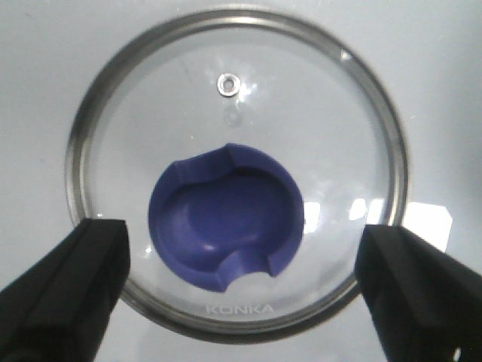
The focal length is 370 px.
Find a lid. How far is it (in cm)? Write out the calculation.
Position in the image: (251, 81)
Opposite edges: (148, 316), (319, 29)
Span in pixels = sqrt((319 - 148)^2 + (316 - 29)^2) = 334 px
Actual span ≈ 17.4 cm
Distance from the camera = focal length * actual span / span in pixels = 370 * 17.4 / 334 = 19.3 cm
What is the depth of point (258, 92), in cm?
18.5
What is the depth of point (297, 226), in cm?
14.3
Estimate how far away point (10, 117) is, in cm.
19.4
